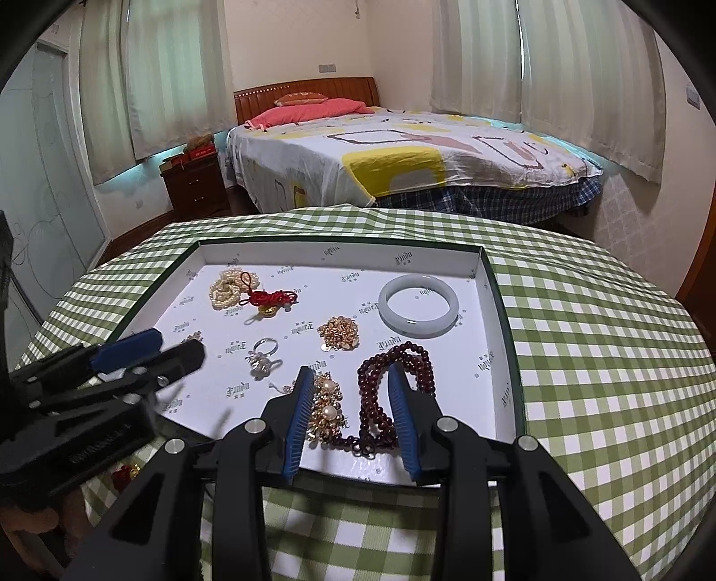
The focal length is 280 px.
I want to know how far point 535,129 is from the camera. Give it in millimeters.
1027mm
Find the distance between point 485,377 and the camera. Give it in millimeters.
172mm
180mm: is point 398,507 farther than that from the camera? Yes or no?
no
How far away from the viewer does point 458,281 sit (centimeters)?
24.9cm
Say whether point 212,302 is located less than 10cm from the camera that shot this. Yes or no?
no
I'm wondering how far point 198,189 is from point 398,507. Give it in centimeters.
217.8cm
